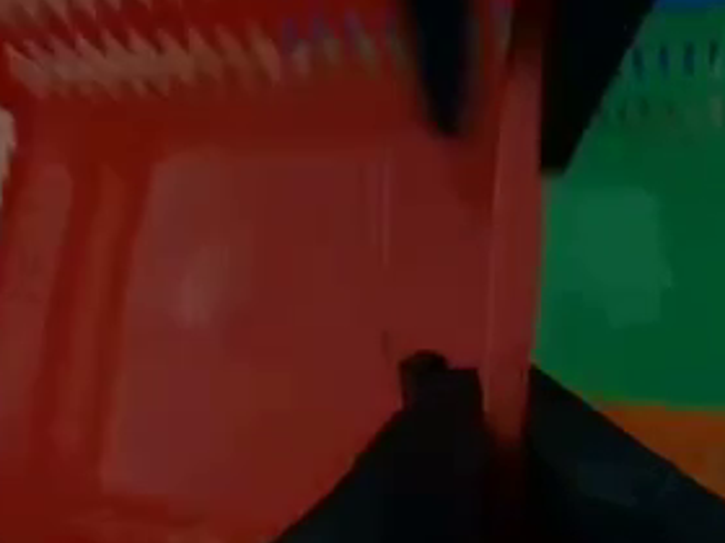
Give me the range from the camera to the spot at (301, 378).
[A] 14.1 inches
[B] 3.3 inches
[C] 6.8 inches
[C]
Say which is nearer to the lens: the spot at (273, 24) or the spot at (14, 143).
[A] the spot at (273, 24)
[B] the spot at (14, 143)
[A]
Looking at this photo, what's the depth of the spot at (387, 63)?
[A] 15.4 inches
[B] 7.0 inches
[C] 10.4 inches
[B]
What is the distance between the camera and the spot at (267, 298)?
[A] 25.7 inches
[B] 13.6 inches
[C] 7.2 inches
[C]
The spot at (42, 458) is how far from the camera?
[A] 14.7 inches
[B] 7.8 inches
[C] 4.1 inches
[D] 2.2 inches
[B]
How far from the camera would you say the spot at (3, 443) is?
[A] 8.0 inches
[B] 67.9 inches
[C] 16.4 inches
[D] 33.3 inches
[A]
